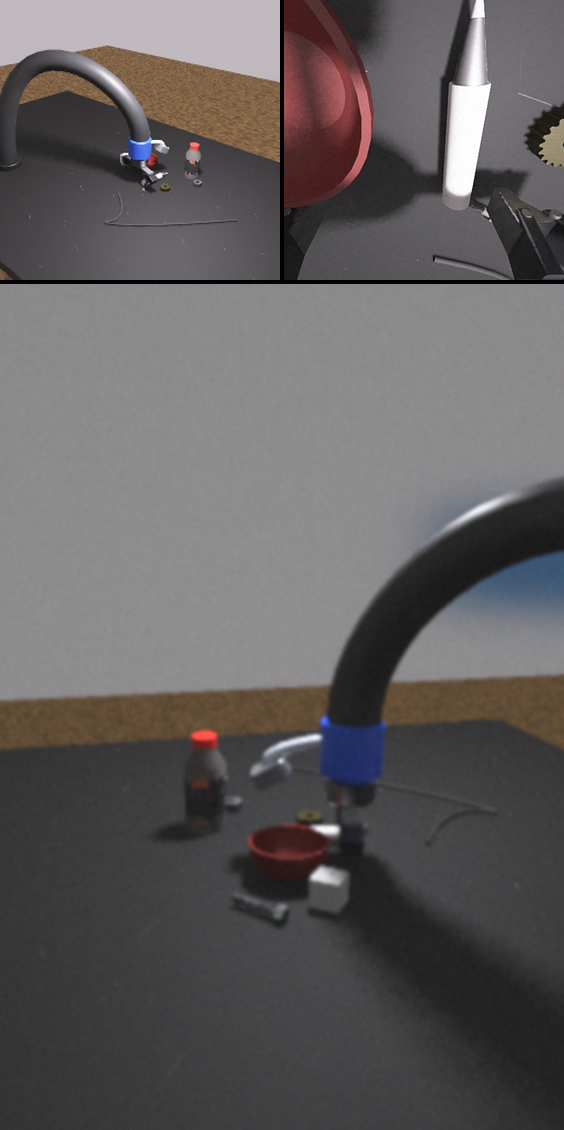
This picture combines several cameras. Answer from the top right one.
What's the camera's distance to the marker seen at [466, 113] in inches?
Approx. 2.9 in
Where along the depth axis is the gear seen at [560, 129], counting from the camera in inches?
Approx. 3.5 in
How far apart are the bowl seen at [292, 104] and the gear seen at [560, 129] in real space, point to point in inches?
Approx. 5.5 in
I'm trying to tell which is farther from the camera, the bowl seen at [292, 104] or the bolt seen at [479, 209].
The bolt
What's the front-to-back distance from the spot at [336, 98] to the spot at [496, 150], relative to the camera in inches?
Approx. 1.1 in
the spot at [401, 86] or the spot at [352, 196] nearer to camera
The spot at [401, 86]
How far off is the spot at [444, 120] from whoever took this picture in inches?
Approx. 3.7 in
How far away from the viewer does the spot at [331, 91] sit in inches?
Approx. 3.0 in
